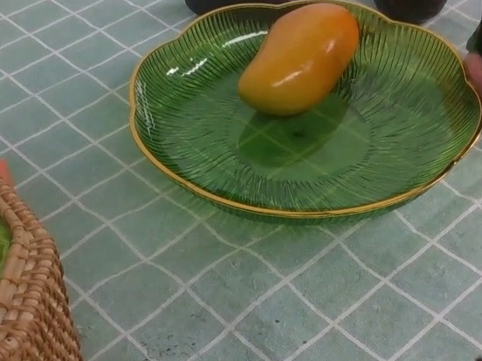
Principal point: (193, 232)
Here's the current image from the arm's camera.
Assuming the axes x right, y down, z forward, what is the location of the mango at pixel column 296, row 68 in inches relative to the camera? 2.7, -4.3, 21.0
